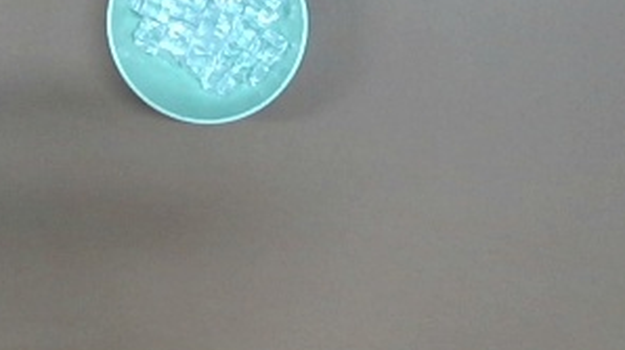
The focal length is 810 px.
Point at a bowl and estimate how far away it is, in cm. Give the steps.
Position in the image: (210, 19)
Endpoints: (108, 24), (309, 24)
Size in pixels = 309 − 108 = 201 px
True size ≈ 13.7 cm
Distance from the camera = focal length × true size ÷ size in pixels = 810 × 13.7 ÷ 201 = 55.2 cm
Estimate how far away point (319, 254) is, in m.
0.628
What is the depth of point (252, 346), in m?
0.643
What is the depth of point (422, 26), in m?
0.595
